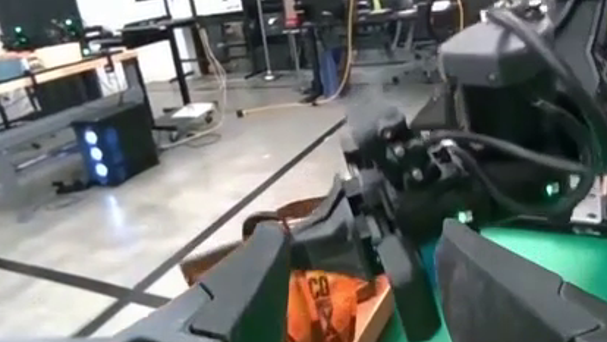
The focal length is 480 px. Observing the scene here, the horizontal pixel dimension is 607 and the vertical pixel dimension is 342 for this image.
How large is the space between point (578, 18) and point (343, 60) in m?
4.78

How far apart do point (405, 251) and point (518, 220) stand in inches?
16.45

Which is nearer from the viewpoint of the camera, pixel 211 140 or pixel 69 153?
pixel 69 153

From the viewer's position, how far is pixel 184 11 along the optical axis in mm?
4642

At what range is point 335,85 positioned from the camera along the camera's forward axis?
4931mm

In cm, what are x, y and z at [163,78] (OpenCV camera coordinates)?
(-158.6, -105.1, 541.6)

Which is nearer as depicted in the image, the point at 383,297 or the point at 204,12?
the point at 383,297

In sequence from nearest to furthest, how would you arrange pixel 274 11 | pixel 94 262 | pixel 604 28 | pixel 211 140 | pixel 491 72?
pixel 491 72, pixel 604 28, pixel 94 262, pixel 211 140, pixel 274 11

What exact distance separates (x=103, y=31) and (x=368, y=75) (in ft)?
9.27

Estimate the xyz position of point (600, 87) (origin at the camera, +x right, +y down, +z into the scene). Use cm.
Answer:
(21.3, -6.0, 33.1)

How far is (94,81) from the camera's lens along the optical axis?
3.67 m

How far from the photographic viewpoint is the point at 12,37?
11.145 feet

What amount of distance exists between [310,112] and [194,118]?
1.08 m

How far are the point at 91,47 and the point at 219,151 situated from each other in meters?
1.22

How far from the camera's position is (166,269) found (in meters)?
2.31

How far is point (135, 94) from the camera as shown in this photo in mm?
3668

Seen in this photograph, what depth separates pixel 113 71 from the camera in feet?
11.59

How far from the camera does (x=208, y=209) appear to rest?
9.400 feet

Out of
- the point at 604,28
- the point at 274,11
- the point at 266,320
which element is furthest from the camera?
the point at 274,11

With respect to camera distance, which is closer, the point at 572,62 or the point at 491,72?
the point at 491,72

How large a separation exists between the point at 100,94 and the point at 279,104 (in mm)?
1817

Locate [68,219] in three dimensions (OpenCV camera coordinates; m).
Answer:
(-1.484, 0.304, 3.032)

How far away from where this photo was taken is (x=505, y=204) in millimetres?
299
